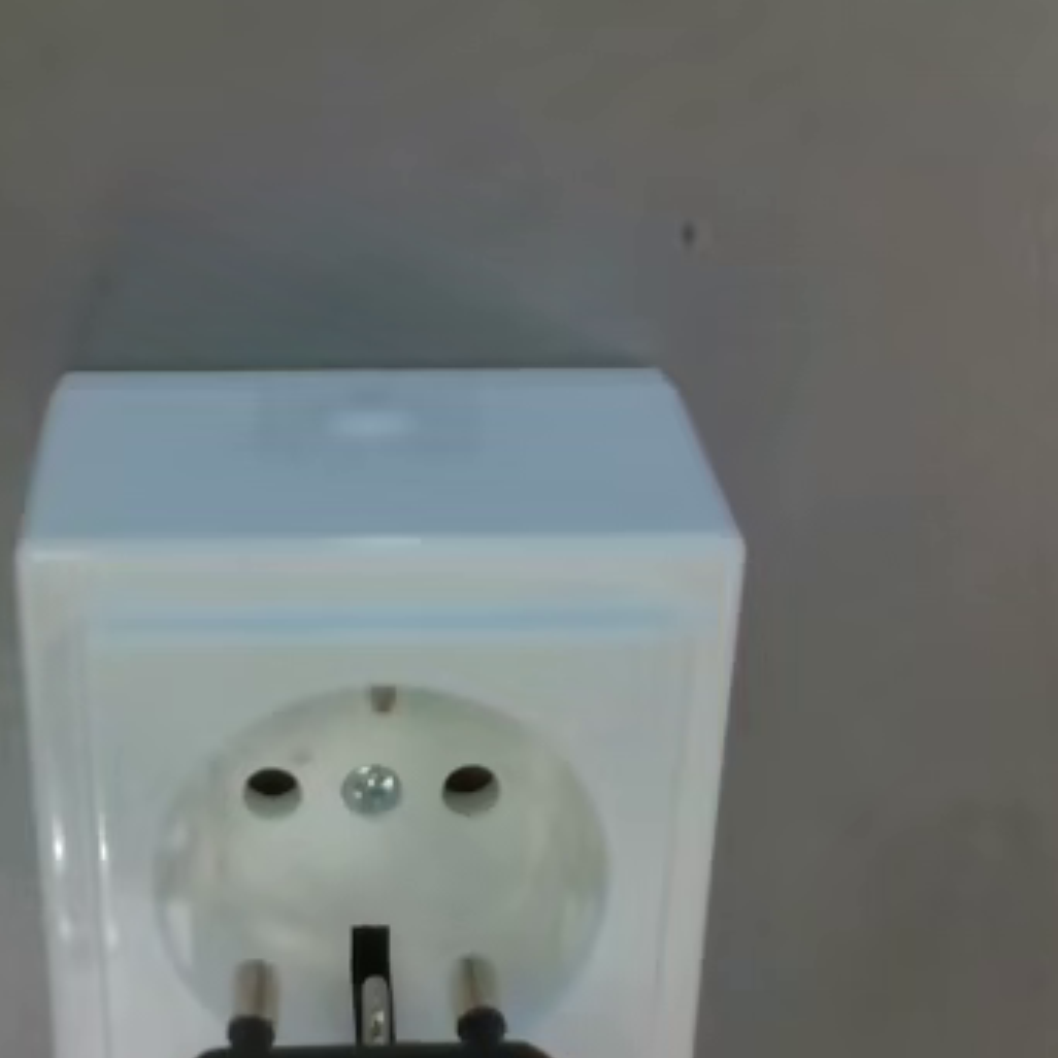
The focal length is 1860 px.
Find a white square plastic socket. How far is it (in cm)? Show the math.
Pixel: (378, 635)
Endpoints: (31, 750), (721, 742)
Size in pixels = sqrt((721 - 31)^2 + (750 - 742)^2) = 690 px
Real size ≈ 5.9 cm
Depth = focal length * real size / size in pixels = 1860 * 5.9 / 690 = 15.9 cm
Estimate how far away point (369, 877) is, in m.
0.18
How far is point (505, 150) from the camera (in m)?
0.19
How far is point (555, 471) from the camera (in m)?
0.17
